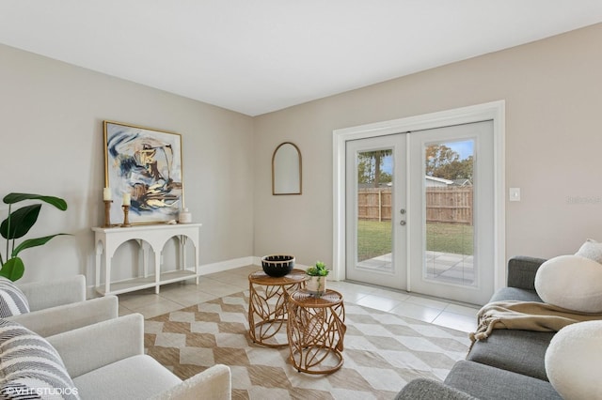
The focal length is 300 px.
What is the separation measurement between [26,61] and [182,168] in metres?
1.79

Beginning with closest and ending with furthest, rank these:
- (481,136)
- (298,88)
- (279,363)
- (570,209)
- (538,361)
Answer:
1. (538,361)
2. (279,363)
3. (570,209)
4. (481,136)
5. (298,88)

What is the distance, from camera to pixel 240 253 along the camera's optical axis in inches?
191

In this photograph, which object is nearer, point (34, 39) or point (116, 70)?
point (34, 39)

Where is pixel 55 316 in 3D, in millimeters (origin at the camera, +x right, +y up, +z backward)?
(-1107, -529, -1359)

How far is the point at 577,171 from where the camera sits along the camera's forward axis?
2.47m

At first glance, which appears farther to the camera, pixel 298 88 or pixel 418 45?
pixel 298 88

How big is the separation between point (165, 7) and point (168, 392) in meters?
2.46

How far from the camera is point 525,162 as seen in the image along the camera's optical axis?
2.69 meters

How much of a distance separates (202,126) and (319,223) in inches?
85.6

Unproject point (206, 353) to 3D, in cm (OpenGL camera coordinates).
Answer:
(-67, -109, -212)

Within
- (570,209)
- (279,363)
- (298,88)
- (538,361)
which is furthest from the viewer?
(298,88)

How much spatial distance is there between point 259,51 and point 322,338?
2.58 m

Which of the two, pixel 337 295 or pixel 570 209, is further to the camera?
pixel 570 209

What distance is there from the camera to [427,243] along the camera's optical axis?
3395mm

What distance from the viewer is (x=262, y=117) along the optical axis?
16.1 feet

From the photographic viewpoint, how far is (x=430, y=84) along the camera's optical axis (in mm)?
3227

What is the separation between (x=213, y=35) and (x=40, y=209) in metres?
2.39

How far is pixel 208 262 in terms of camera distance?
4371 millimetres

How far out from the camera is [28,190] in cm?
288

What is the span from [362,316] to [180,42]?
2995 millimetres

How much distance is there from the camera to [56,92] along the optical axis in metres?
3.05

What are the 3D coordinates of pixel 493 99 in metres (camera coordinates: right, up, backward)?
(1.82, 0.96, -2.85)
